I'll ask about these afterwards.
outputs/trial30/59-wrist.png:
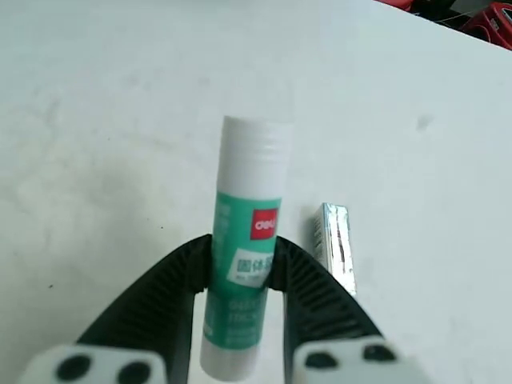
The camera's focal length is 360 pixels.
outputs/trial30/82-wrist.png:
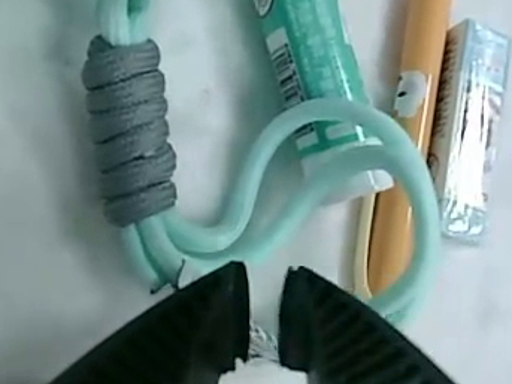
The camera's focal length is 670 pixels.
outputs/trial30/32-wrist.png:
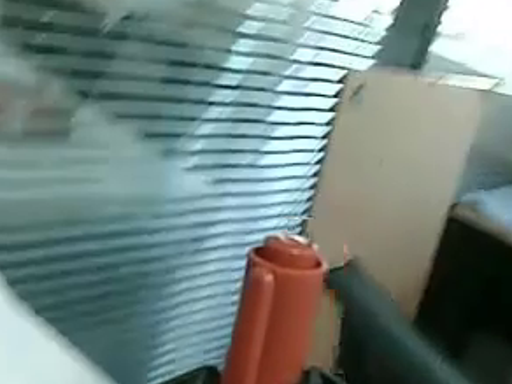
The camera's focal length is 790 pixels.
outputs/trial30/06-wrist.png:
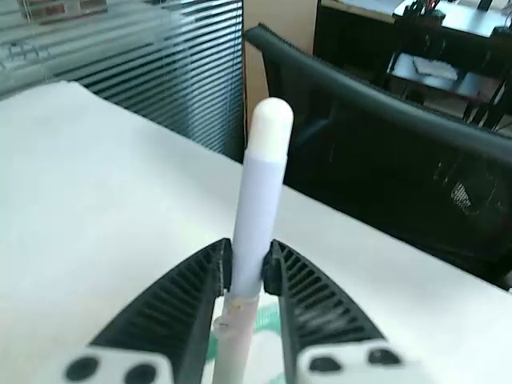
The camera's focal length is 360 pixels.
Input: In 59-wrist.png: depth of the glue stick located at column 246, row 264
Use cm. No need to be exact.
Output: 12 centimetres.
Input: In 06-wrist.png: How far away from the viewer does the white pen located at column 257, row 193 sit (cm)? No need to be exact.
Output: 12 centimetres.
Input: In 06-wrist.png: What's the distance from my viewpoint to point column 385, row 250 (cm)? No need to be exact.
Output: 47 centimetres.
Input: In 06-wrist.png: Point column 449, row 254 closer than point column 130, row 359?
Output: No.
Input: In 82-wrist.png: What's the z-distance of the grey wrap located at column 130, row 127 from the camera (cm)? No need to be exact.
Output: 13 centimetres.
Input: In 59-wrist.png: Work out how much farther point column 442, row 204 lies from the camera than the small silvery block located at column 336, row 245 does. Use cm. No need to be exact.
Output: 6 centimetres.
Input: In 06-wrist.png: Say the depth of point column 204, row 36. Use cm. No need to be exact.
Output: 109 centimetres.
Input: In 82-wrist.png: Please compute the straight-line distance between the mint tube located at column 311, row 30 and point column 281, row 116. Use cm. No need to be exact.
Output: 2 centimetres.
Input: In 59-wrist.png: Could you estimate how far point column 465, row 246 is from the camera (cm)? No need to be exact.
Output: 25 centimetres.
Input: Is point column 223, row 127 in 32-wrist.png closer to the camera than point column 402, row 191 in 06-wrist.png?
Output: No.
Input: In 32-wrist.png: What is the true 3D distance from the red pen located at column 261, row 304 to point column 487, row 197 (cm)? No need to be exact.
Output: 174 centimetres.
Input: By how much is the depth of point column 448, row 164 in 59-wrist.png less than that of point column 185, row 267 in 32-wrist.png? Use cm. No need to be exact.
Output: 95 centimetres.
